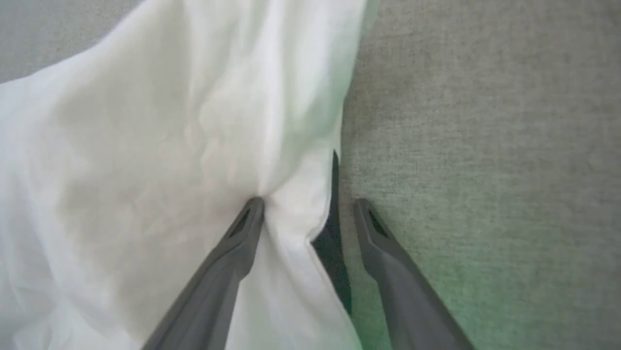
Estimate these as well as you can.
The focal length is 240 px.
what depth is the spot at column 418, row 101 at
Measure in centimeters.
That's 9.2 cm.
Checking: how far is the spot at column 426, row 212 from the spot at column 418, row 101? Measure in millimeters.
My estimate is 43 mm.
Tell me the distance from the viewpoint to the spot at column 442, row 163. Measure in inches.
Estimated at 3.4 in.
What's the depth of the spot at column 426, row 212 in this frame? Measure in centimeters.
The spot at column 426, row 212 sits about 8.7 cm away.
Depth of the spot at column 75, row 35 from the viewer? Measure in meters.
I'd estimate 0.168 m.
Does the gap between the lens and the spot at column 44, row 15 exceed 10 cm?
yep
